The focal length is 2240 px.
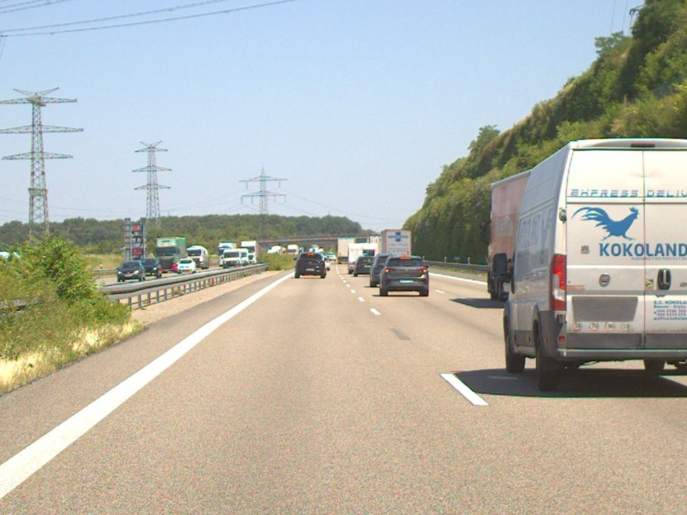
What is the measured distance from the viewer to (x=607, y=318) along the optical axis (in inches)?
886

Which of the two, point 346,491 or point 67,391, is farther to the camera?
point 67,391

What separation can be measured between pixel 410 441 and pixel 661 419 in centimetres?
327

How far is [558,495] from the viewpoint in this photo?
46.0ft

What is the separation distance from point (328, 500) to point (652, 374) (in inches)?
418

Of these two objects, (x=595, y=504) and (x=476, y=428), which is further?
(x=476, y=428)

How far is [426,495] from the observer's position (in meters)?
14.0

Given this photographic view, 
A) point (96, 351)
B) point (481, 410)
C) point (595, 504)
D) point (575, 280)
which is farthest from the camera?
point (96, 351)

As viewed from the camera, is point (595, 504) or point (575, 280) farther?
point (575, 280)

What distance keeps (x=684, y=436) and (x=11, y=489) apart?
6629 millimetres

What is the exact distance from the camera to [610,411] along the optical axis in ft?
70.0

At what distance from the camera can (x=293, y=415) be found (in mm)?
20800

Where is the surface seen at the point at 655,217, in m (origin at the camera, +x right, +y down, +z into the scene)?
(3.14, -0.40, 22.57)

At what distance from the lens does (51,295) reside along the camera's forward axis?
37391 millimetres

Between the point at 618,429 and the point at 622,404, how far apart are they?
3173mm

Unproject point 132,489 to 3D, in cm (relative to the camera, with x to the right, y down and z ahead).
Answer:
(-133, 146, 1415)

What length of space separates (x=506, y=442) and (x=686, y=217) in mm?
5337

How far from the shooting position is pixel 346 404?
73.1ft

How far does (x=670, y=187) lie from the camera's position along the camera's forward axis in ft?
74.0

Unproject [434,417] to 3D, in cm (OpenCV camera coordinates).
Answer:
(84, 146, 2065)

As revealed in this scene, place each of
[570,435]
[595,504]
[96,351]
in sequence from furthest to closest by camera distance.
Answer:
[96,351] → [570,435] → [595,504]

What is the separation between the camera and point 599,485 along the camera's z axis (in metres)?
14.5

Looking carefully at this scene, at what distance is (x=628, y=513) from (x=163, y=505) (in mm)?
2750
